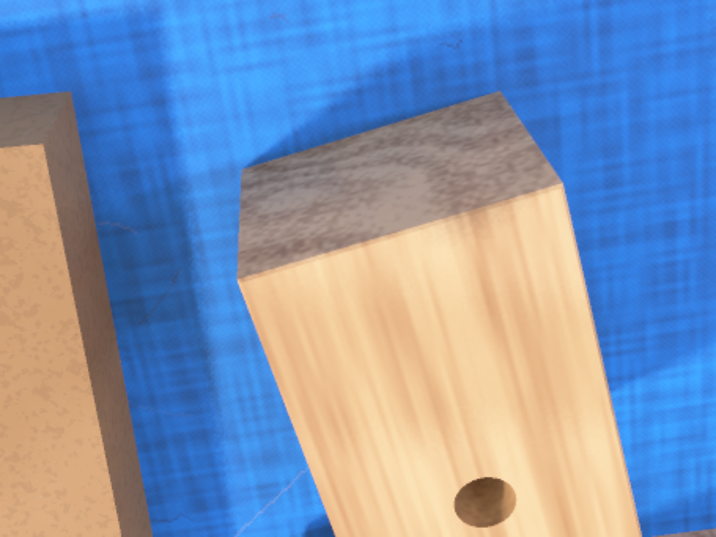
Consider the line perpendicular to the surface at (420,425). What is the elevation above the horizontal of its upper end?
about 90 degrees
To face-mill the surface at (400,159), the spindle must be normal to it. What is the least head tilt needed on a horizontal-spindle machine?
about 0 degrees
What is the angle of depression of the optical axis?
about 62 degrees
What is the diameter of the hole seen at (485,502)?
about 1.1 cm
